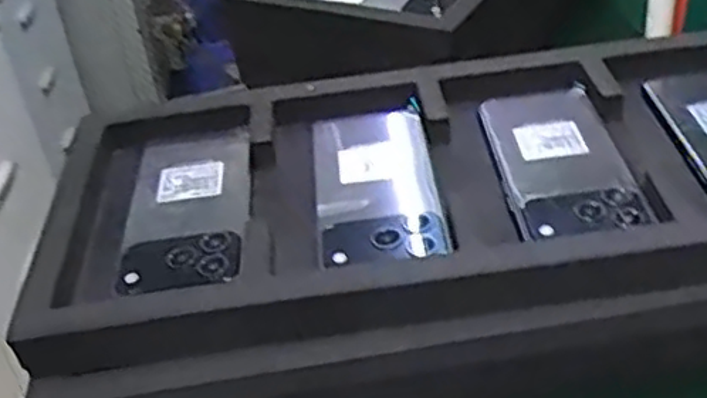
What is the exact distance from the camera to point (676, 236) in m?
0.422

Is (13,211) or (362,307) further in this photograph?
(13,211)

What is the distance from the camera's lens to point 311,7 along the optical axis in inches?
31.88

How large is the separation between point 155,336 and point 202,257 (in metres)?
0.064

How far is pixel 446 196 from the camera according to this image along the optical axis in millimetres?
500

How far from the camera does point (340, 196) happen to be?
0.527 metres

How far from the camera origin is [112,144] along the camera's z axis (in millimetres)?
601

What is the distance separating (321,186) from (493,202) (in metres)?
0.113

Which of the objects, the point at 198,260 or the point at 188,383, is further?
the point at 198,260

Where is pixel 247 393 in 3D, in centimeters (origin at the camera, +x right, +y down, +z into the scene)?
(-5.5, 10.1, 43.7)

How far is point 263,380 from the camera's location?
43.5cm

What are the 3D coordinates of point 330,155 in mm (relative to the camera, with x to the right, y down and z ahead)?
(-16, -30, 572)

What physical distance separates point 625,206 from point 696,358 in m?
0.091

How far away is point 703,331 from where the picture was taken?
43.9 centimetres

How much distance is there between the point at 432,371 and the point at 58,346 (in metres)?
0.196

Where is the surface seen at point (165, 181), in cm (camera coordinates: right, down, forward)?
(-12.6, -1.2, 56.5)

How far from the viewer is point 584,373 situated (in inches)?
17.78

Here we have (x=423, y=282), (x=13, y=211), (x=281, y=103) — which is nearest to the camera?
(x=423, y=282)

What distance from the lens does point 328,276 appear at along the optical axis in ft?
1.452

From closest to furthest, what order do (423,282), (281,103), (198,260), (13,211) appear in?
(423,282), (198,260), (281,103), (13,211)

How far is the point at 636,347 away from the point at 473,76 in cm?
25.4

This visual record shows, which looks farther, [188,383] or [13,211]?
[13,211]

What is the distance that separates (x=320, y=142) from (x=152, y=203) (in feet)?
0.407
